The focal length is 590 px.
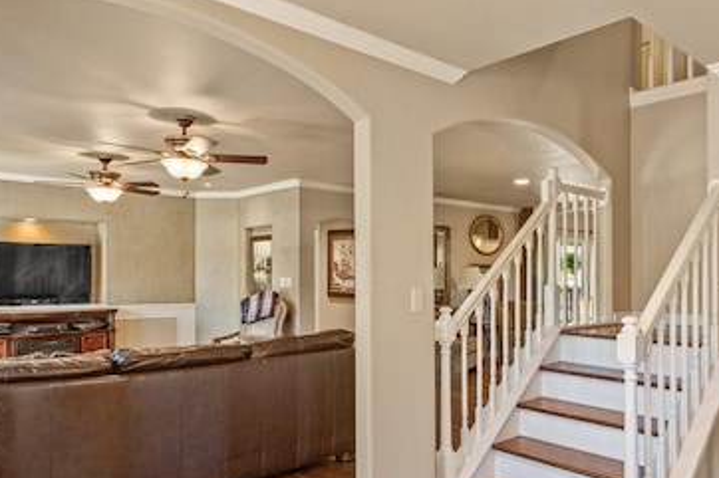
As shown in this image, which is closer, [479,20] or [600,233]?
[479,20]

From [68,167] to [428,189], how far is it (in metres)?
5.03

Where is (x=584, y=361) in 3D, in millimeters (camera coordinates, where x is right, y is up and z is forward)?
(1389, -759, 3482)

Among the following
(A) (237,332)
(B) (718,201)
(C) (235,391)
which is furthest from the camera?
(A) (237,332)

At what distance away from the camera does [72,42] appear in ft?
10.8

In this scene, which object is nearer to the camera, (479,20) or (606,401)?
(479,20)

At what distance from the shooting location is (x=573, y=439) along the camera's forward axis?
2.99 metres

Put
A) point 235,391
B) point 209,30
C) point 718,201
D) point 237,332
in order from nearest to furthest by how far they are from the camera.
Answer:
point 209,30, point 718,201, point 235,391, point 237,332

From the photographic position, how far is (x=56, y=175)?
714 cm

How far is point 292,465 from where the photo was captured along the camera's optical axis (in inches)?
151

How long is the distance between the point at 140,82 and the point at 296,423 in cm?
238

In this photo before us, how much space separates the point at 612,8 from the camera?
2.38 m

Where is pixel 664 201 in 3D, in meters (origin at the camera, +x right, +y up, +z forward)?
(2.24, 0.27, 4.21)

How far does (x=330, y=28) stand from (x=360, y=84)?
0.28 m

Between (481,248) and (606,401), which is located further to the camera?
(481,248)

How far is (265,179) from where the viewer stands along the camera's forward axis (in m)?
7.31

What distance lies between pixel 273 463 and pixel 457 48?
2.70 meters

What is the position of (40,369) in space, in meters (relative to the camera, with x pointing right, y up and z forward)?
(-1.58, -0.66, 3.02)

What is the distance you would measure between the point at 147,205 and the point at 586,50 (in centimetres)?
602

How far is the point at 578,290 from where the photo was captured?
3828mm

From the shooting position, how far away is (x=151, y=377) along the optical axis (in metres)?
3.28

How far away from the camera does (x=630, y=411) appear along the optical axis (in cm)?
226

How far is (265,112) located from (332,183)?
3.01m
